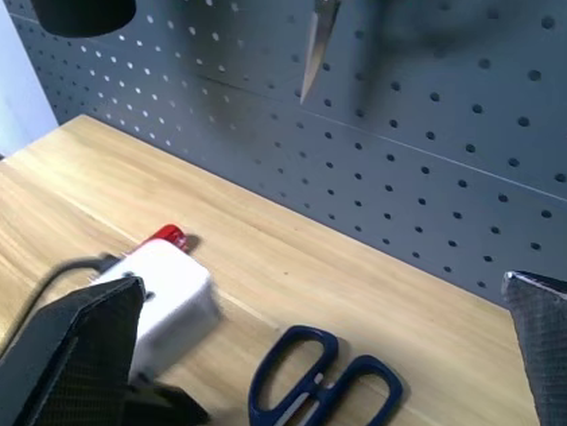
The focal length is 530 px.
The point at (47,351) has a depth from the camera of 6.8 cm.
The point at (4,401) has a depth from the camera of 6.1 cm.
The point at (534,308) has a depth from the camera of 9.3 cm.
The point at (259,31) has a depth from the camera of 38.6 cm.
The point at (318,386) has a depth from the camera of 32.9 cm.
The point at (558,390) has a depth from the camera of 8.4 cm.
